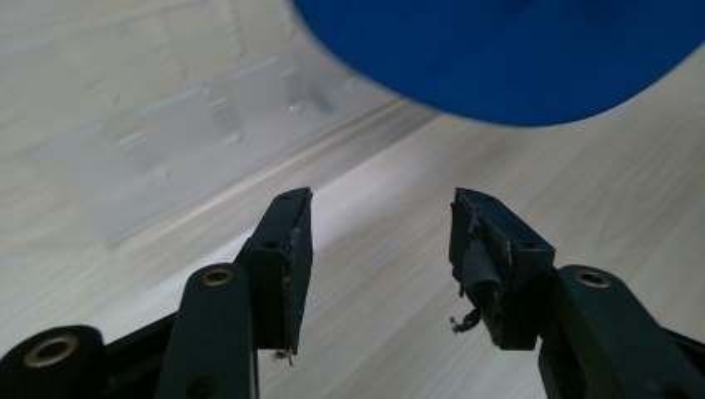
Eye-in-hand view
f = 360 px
- Distance of the spot at x=42, y=295 from the lens? (Unit: mm) Leave out the unit.
= 164
- Let me know the depth of the spot at x=527, y=187. (Unit: mm) Leave out the unit.
= 227
- Between the spot at x=112, y=170 and the spot at x=577, y=180, how much farther out is the latter? (Unit: mm) Leave out the unit.
= 84
- Using depth, how far is the spot at x=680, y=223 from the spot at x=42, y=295? (Unit: mm) Leave out the unit.
= 350
- The spot at x=577, y=180 to the spot at x=112, y=170, how far? (Unit: mm) Leave out the unit.
= 261
- What depth would a depth sensor at the camera report for the spot at x=69, y=83? (Unit: mm) Leave out the unit.
= 184
- what is distance of the spot at x=680, y=223 to the camera
(Unit: mm) Leave out the unit.
= 221
